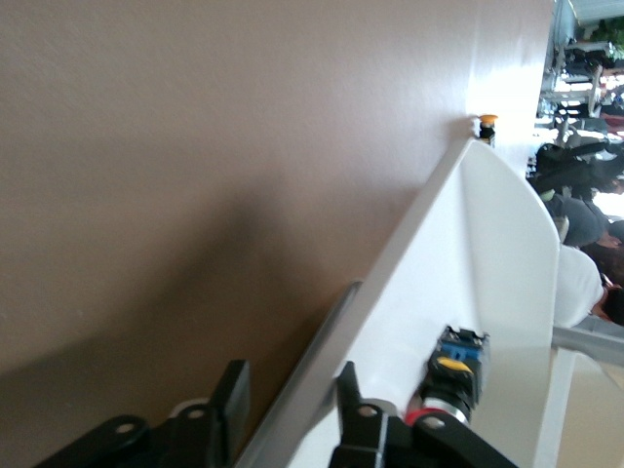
How far apart, point to point, are the surface at x=51, y=47 and the surface at x=81, y=114? Report lengths in cm.
3.1 centimeters
For this image, determine the depth of the surface at x=51, y=47. Report lengths in cm.
17.4 centimeters
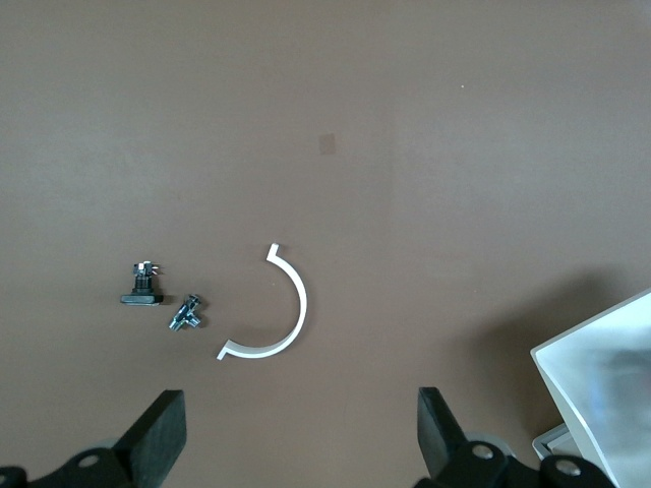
How far apart, point to point, are the surface at x=359, y=462 and the surface at x=376, y=402? Report lengths in cm.
10.4 centimeters
For this image, determine the depth of the surface at x=289, y=198. Report lengths in cm.
59.0 centimeters
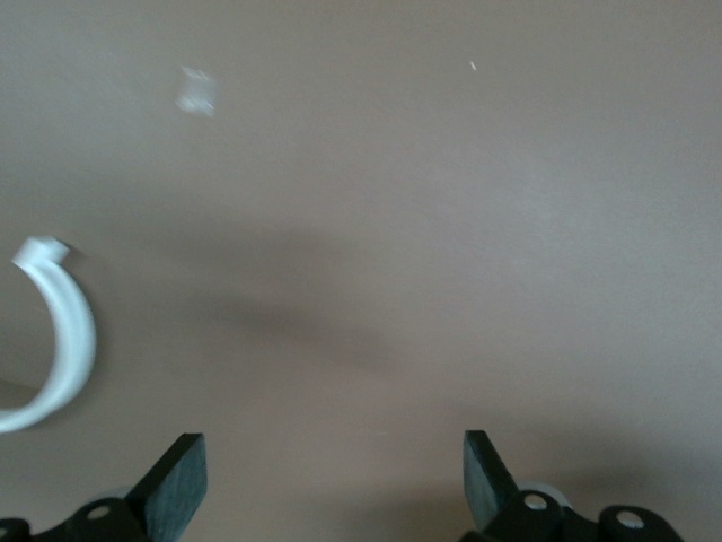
How far apart, point to point, are the surface at x=393, y=409 and the surface at x=536, y=119? Report lengths in cm.
26.1 centimeters
For this image, determine the depth of the surface at x=536, y=119. Report lengths in cm.
33.7 centimeters
